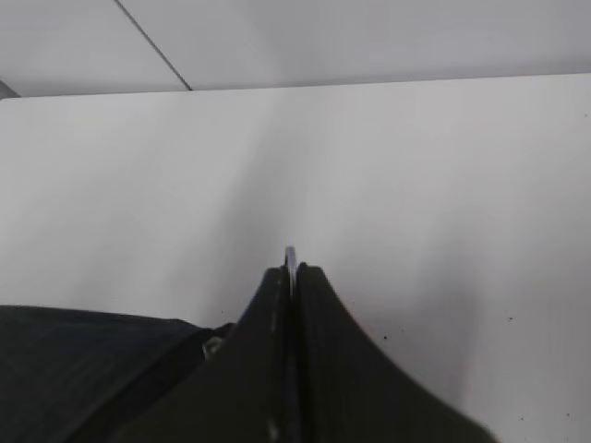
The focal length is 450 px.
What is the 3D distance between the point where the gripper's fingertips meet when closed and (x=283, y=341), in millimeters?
35

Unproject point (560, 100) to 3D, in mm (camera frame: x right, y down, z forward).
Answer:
(163, -65, 283)

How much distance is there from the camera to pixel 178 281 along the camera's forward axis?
0.34 metres

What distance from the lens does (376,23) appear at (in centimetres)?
33.9

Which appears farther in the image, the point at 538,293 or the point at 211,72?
the point at 211,72

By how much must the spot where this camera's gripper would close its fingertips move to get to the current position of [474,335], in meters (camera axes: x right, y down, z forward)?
(0.091, 0.041, 0.111)

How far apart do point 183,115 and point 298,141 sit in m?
0.14

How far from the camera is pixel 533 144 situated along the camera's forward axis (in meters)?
0.28

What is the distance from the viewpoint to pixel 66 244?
0.41 meters

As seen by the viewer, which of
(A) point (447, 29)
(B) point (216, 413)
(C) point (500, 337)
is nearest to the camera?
(B) point (216, 413)

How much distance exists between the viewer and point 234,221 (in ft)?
1.13

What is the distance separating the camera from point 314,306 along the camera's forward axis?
3.75 inches

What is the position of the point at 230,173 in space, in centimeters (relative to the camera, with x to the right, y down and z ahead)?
(-5.5, -2.6, 37.2)

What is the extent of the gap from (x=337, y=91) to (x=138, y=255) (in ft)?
0.69

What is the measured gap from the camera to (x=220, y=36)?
1.310 ft

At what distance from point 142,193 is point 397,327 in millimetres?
259

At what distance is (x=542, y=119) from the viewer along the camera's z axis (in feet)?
0.92

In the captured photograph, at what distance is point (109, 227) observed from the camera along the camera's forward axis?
401 millimetres

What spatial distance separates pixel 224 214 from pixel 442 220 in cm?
16.4

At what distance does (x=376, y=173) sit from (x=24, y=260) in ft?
1.11

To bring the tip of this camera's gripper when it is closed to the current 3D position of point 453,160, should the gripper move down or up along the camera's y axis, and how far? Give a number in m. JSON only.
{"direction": "up", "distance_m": 0.054}

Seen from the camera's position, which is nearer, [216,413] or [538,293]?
[216,413]

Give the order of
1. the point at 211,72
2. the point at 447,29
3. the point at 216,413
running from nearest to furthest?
the point at 216,413, the point at 447,29, the point at 211,72

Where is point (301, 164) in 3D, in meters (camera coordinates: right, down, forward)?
(0.003, -0.031, 0.346)

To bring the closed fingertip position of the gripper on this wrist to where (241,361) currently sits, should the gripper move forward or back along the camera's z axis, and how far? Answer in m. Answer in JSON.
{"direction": "back", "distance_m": 0.045}

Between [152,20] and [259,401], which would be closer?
[259,401]

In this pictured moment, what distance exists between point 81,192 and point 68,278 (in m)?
0.09
